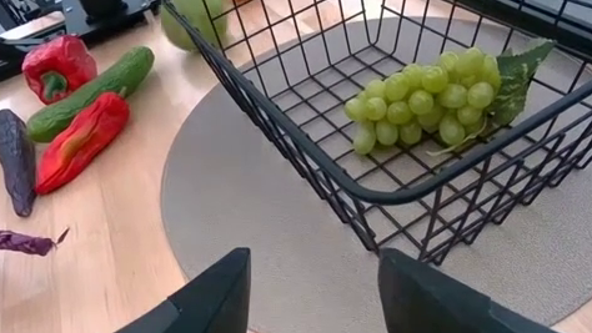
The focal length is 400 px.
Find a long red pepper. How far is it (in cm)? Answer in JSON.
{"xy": [99, 122], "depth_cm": 39.9}
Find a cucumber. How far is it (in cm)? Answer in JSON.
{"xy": [124, 75], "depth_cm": 44.7}
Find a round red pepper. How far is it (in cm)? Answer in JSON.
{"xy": [60, 67], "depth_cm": 44.9}
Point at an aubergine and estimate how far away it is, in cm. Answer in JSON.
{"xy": [13, 145], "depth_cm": 40.4}
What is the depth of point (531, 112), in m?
0.299
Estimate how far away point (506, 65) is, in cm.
26.2
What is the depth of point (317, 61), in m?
0.424
